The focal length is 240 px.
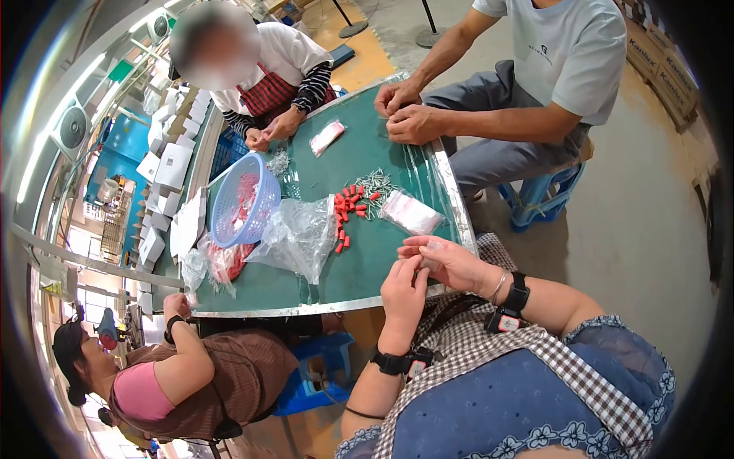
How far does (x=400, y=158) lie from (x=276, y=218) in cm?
30.9

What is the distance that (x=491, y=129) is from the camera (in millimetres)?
383

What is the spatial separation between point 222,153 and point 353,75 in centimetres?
141.4

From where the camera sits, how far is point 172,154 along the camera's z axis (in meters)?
1.025

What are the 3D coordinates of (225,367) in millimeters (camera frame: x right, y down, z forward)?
(-442, 432, 537)

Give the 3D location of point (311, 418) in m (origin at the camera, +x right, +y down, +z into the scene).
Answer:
(-0.379, 1.294, 1.177)

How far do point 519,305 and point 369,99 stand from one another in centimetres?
60.6

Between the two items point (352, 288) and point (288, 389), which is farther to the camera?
point (288, 389)

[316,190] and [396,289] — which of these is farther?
[316,190]

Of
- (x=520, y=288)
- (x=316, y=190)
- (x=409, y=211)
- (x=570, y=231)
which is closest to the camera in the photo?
(x=520, y=288)

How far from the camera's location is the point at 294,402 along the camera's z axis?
2.311ft

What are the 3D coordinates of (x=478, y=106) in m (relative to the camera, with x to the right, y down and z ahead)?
(0.348, -0.380, 0.601)

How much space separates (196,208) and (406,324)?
0.956 meters

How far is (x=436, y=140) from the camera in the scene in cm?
48.2

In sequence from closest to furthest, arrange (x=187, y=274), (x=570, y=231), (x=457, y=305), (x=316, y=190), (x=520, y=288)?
(x=520, y=288)
(x=457, y=305)
(x=316, y=190)
(x=187, y=274)
(x=570, y=231)

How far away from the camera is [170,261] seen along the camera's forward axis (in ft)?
3.156

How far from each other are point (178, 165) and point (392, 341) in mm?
1495

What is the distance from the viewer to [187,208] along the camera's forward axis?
0.878 metres

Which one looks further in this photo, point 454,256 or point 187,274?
point 187,274

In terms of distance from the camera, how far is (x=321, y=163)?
1.997ft

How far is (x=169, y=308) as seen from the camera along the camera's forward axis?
48.5 centimetres

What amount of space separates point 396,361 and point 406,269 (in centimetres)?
15.7

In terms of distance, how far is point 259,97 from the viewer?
0.664m
